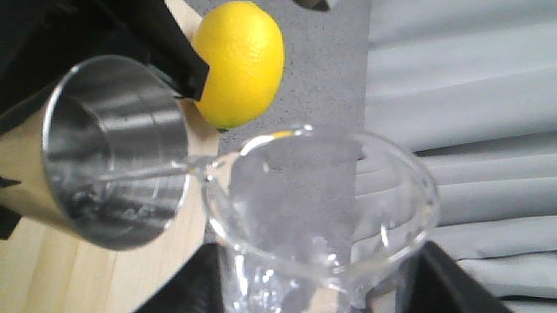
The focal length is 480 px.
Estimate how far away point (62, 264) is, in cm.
24.0
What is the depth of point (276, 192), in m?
0.116
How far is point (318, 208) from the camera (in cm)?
12.1
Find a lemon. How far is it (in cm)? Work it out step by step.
Position in the image: (236, 39)
Opposite edges: (236, 1), (242, 123)
Span in the image = sqrt((242 - 236)**2 + (123 - 1)**2) = 122 px
Actual span ~ 8.0 cm
Depth = focal length * actual span / span in the image = 480 * 8.0 / 122 = 31.5 cm
